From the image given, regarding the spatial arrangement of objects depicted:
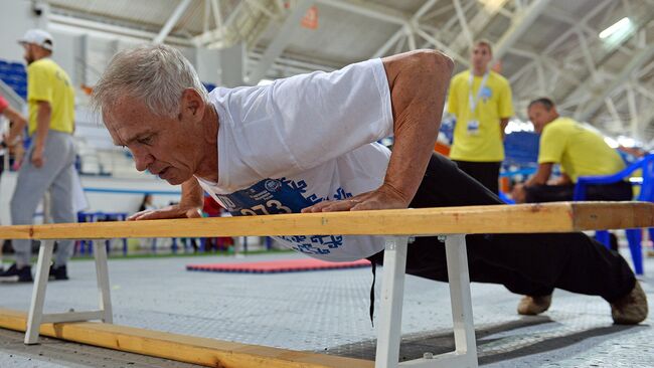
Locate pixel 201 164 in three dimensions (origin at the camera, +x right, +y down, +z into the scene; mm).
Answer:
(-263, -41, 1284)

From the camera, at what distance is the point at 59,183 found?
356 centimetres

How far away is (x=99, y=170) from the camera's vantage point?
9.73m

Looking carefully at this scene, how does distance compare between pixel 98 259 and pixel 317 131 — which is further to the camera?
pixel 98 259

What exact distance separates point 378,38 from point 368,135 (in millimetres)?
12827

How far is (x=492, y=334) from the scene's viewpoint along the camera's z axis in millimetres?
1710

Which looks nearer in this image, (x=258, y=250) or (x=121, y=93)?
(x=121, y=93)

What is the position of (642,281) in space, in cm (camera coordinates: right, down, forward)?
(165, 51, 320)

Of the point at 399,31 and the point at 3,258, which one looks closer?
the point at 3,258

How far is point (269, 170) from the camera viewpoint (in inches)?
48.9

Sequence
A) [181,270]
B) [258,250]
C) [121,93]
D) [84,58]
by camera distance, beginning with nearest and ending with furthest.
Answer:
[121,93], [181,270], [258,250], [84,58]

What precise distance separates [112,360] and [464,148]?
257 cm

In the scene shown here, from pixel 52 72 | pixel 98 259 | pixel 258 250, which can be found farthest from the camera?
pixel 258 250

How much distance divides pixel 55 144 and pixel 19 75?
21.7ft

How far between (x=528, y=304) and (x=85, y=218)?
261 inches

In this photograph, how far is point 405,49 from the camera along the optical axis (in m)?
14.8

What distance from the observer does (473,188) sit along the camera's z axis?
5.13 feet

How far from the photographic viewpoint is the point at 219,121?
126 cm

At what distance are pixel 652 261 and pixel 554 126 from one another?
1929 mm

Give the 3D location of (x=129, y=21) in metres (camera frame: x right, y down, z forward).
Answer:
(-3.86, -3.17, 11.95)

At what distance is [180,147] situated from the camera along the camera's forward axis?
3.98ft

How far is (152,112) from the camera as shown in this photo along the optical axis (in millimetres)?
1158

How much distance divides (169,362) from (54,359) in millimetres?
305
